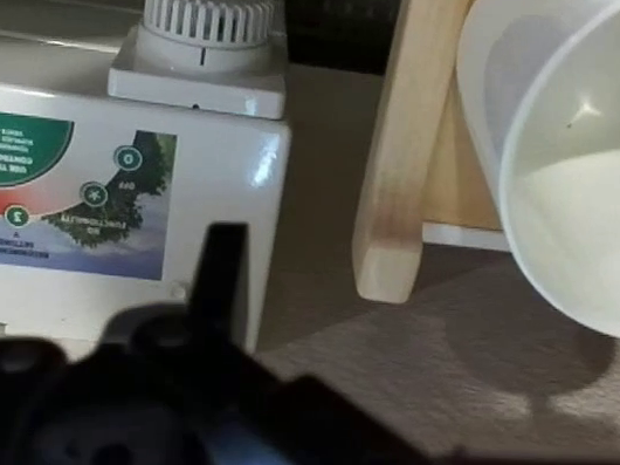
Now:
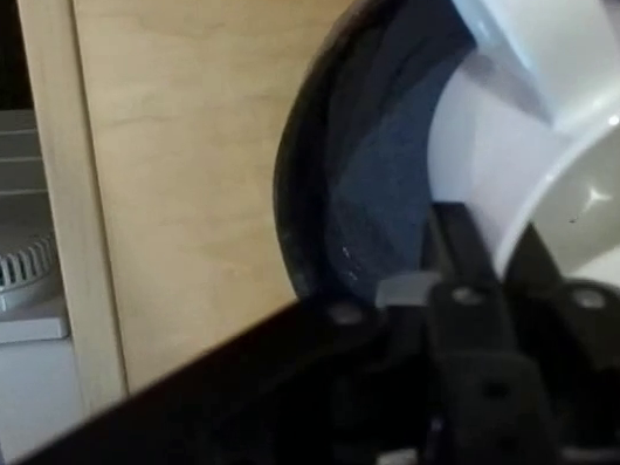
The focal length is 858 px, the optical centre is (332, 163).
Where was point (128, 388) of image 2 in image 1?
[432, 160]
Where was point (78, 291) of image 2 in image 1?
[426, 12]
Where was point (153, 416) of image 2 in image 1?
on the gripper
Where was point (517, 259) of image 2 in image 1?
on the gripper
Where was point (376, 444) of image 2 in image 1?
on the gripper
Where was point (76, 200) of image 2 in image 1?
out of view
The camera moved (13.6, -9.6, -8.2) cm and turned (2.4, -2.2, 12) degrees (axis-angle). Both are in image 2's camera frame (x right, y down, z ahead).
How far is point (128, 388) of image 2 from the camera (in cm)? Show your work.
Match in image 1: (432, 160)
Lens distortion: small
Without the rotation = (432, 160) rotated by (-2.4, 2.2, -12) degrees = (466, 171)
Shift in x = 466 - 128 = 338 px
Pixels from centre = 466 - 332 = 134 px
Depth = (focal length · move right - pixels from centre · move ahead) / shift = (858 · 13.6 - 134 · (-8.2)) / 338 = (11668.8 - (-1098.8)) / 338 = 12767.6 / 338 = 37.8 cm
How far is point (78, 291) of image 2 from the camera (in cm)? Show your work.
Match in image 1: (426, 12)
Lens distortion: small
Without the rotation = (426, 12) rotated by (-2.4, 2.2, -12) degrees = (429, 28)
Shift in x = 429 - 78 = 351 px
Pixels from centre = 429 - 332 = 97 px
Depth = (focal length · move right - pixels from centre · move ahead) / shift = (858 · 13.6 - 97 · (-8.2)) / 351 = (11668.8 - (-795.4)) / 351 = 12464.2 / 351 = 35.5 cm
